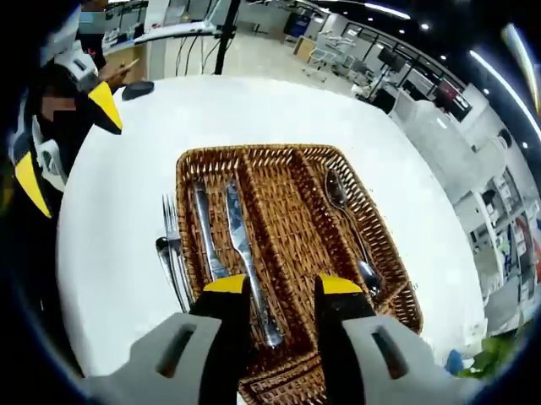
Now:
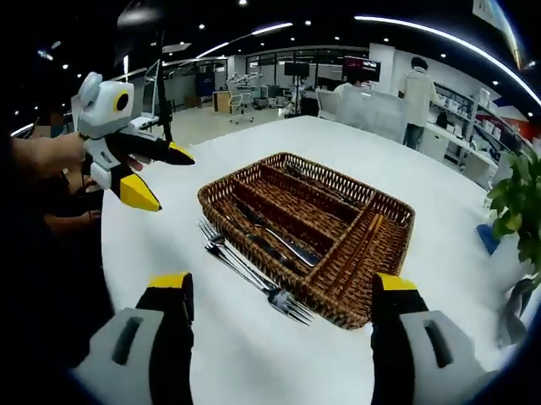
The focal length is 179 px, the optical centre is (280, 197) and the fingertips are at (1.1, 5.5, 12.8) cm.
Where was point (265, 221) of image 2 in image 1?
[250, 246]
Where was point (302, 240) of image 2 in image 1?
[279, 307]
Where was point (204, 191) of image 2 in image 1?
[190, 157]
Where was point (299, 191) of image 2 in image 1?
[321, 219]
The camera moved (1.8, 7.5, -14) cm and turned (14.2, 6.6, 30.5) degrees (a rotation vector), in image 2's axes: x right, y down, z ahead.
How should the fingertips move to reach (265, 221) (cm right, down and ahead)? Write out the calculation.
In image 1: (250, 246)
Lens distortion: small
Without the rotation = (250, 246) rotated by (-14.2, -6.6, -30.5) degrees = (270, 314)
Parallax in y = 314 - 221 = 93 px
Pixels from centre = 314 - 197 = 117 px
Depth = (focal length · move down - pixels from centre · move ahead) / parallax = (179 · 7.5 - 117 · (-14)) / 93 = (1342.5 - (-1638)) / 93 = 2980.5 / 93 = 32.0 cm
Right of the camera ≈ -2.8 cm
Down from the camera ≈ 4.4 cm
Offset = (right, down, depth) - fingertips = (-2.8, 4.4, 32.0) - (1.1, 5.5, 12.8) = (-3.9, -1.1, 19.2) cm
Between the fingers? no
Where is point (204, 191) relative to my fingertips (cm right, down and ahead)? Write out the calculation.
In image 1: (190, 157)
Lens distortion: large, but it mostly cancels out here
Without the rotation = (190, 157) rotated by (-14.2, -6.6, -30.5) degrees = (166, 259)
Parallax in y = 259 - 191 = 68 px
Pixels from centre = 259 - 197 = 62 px
Depth = (focal length · move down - pixels from centre · move ahead) / parallax = (179 · 7.5 - 62 · (-14)) / 68 = (1342.5 - (-868)) / 68 = 2210.5 / 68 = 32.5 cm
Right of the camera ≈ -14.8 cm
Down from the camera ≈ -1.0 cm
Offset = (right, down, depth) - fingertips = (-14.8, -1.0, 32.5) - (1.1, 5.5, 12.8) = (-15.9, -6.5, 19.7) cm
Between the fingers? no
